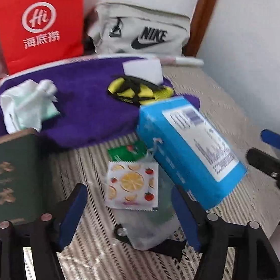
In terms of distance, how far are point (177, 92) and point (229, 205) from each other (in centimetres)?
27.2

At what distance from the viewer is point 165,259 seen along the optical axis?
14.4 centimetres

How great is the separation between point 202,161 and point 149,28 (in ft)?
1.297

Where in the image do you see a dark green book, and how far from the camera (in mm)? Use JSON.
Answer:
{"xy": [16, 181], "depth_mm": 106}

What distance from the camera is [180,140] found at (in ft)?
0.593

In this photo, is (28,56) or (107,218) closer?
(107,218)

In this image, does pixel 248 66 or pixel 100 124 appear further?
pixel 248 66

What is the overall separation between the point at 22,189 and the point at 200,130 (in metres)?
0.217

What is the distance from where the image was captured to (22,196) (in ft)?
0.329

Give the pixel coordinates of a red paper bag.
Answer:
(41,19)

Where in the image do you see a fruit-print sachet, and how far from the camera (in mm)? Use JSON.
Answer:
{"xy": [132, 188], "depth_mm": 179}

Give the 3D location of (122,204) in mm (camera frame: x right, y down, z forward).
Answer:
(-20, 75, 170)

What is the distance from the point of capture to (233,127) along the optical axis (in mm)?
326

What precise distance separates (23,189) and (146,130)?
16.8 cm

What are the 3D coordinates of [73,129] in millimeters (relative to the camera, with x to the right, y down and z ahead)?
(-86, -14, 189)

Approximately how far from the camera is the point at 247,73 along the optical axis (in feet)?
1.455

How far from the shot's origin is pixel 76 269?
11.6 centimetres

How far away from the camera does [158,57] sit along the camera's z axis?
40.9cm

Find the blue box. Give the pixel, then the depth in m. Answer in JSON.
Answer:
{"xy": [187, 148], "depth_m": 0.175}

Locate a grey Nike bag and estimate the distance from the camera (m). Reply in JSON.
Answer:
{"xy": [144, 32], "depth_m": 0.361}

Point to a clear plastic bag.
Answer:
(149,226)

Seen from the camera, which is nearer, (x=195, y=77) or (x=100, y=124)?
(x=100, y=124)

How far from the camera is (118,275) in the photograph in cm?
12.2
